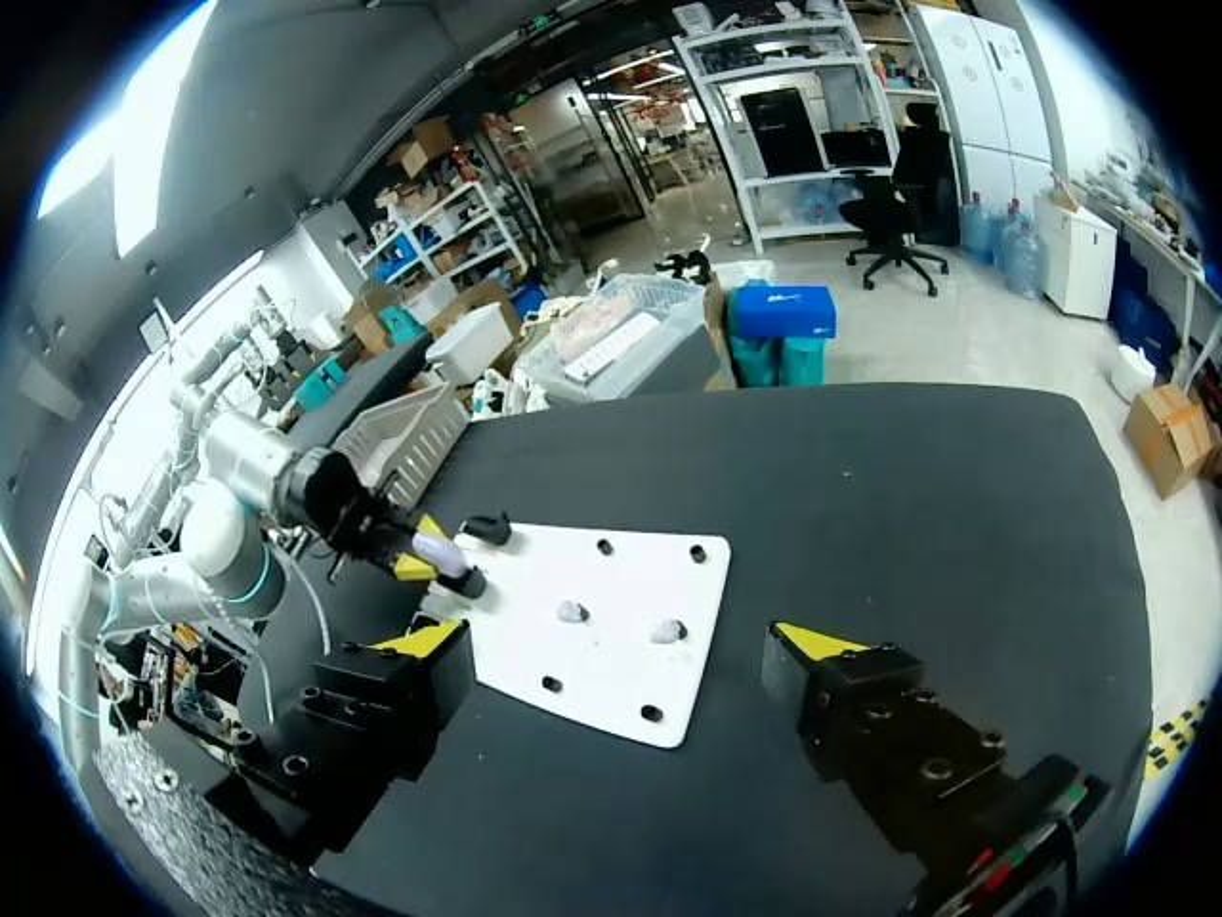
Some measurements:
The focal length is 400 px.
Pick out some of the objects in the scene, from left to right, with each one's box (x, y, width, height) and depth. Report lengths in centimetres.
- white plastic basket: [334, 384, 136, 124]; 51.8 cm
- cardboard box: [344, 281, 55, 74]; 284.1 cm
- white board with holes: [422, 523, 309, 224]; 28.4 cm
- cardboard box: [426, 279, 95, 61]; 267.6 cm
- teal bin: [729, 334, 50, 54]; 127.1 cm
- blue box: [731, 285, 105, 53]; 113.1 cm
- teal bin: [781, 338, 44, 48]; 113.4 cm

